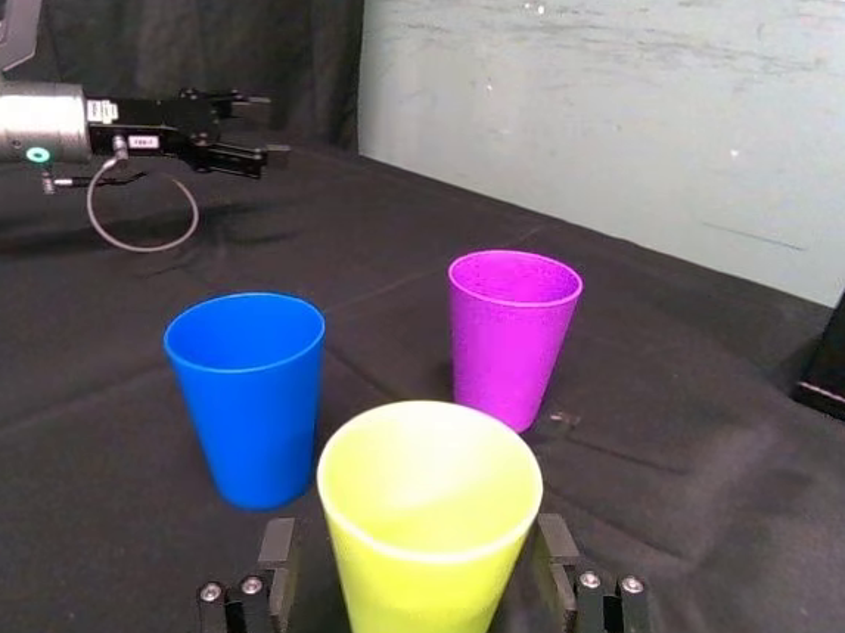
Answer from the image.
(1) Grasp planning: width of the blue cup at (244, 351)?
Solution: I'd put it at 5.5 cm.
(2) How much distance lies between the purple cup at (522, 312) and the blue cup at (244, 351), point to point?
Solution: That's roughly 12.8 cm.
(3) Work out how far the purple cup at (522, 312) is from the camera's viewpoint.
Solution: Somewhere near 25.5 cm.
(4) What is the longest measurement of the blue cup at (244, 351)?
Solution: It's about 9.3 cm long.
